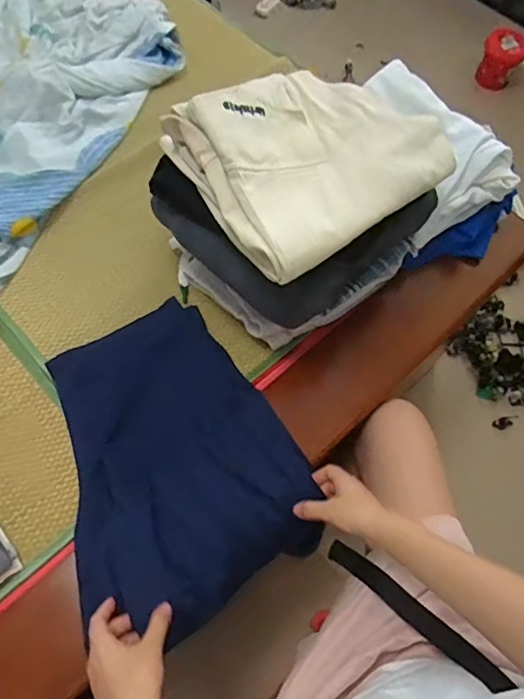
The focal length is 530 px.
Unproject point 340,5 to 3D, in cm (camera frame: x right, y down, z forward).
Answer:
(28.2, -123.8, 189.0)

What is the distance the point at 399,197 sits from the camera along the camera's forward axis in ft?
1.973

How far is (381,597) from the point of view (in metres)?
0.553

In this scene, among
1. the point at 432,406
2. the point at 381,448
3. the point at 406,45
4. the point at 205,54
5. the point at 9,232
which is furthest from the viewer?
the point at 406,45

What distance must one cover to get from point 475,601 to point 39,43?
1.110 meters

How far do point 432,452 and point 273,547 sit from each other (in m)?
0.232

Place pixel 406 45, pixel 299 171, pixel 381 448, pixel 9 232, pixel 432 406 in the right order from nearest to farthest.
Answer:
1. pixel 299 171
2. pixel 381 448
3. pixel 9 232
4. pixel 432 406
5. pixel 406 45

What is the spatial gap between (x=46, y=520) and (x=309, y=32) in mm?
1715

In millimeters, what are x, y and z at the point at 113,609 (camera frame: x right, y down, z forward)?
(-155, 271, 548)

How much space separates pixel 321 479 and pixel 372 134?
0.417m

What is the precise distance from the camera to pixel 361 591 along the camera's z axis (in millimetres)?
568

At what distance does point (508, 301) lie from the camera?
1.309m

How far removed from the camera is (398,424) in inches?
26.79

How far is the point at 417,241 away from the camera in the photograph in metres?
0.755

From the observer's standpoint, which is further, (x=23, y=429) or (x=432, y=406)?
(x=432, y=406)

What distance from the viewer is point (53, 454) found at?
68.7 cm

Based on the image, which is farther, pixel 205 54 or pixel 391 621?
pixel 205 54

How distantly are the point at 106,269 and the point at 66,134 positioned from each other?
0.805ft

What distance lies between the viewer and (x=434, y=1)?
1662 mm

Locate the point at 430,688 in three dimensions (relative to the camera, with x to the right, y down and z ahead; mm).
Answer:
(139, 279, 433)

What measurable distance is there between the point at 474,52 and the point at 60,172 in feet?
4.648

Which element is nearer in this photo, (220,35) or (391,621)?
(391,621)

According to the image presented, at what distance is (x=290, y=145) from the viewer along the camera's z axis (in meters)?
0.614
